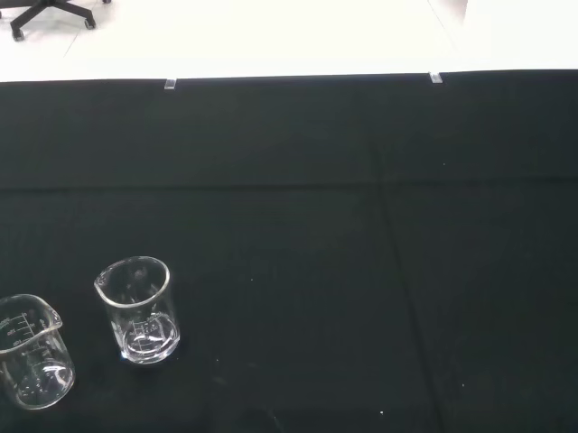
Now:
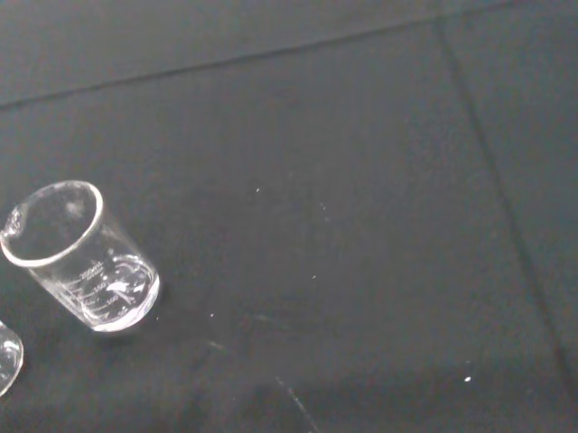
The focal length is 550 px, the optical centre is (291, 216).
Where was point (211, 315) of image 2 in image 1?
[217, 360]
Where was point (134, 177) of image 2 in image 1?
[159, 258]
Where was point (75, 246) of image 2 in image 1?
[152, 299]
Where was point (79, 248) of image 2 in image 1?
[153, 300]
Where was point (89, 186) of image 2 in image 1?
[161, 262]
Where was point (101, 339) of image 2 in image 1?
[136, 368]
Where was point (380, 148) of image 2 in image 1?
[337, 263]
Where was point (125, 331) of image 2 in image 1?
[153, 365]
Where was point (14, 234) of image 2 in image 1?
[102, 286]
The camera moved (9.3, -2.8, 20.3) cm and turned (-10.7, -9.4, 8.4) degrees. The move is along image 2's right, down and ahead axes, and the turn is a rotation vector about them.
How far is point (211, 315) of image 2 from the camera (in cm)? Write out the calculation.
Same point in image 1: (217, 360)
Lens distortion: small
With the camera's turn undone = (217, 360) rotated by (10.7, 9.4, -8.4) degrees = (322, 256)
Shift in x = 322 - 211 = 111 px
Pixels from centre = 322 - 291 = 31 px
Depth = (focal length * move right - pixels from centre * move ahead) / shift = (550 * 9.3 - 31 * 20.3) / 111 = (5115 - 629.3) / 111 = 4485.7 / 111 = 40.4 cm
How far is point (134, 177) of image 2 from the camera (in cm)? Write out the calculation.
Same point in image 1: (159, 258)
Lens distortion: small
With the camera's turn undone = (159, 258) rotated by (10.7, 9.4, -8.4) degrees = (251, 167)
Shift in x = 251 - 134 = 117 px
Pixels from centre = 251 - 291 = -40 px
Depth = (focal length * move right - pixels from centre * move ahead) / shift = (550 * 9.3 - (-40) * 20.3) / 117 = (5115 - (-812)) / 117 = 5927 / 117 = 50.7 cm
